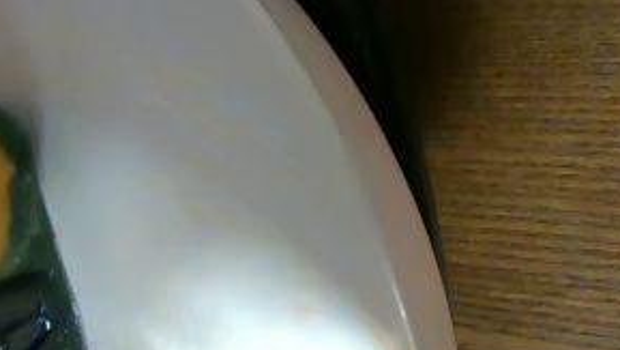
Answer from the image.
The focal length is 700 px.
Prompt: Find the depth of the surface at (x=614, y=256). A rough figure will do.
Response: Roughly 11 centimetres.

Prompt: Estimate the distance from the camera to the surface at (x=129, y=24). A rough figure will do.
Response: The surface at (x=129, y=24) sits about 14 centimetres away.

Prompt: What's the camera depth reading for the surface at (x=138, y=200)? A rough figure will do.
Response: Depth: 15 centimetres.

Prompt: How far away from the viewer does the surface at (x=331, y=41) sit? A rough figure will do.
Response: 13 centimetres or so.

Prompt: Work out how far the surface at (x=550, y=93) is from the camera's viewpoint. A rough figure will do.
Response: 11 centimetres, roughly.

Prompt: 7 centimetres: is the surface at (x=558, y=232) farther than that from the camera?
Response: yes

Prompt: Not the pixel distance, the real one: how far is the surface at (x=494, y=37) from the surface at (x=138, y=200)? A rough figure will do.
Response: It's about 8 centimetres.

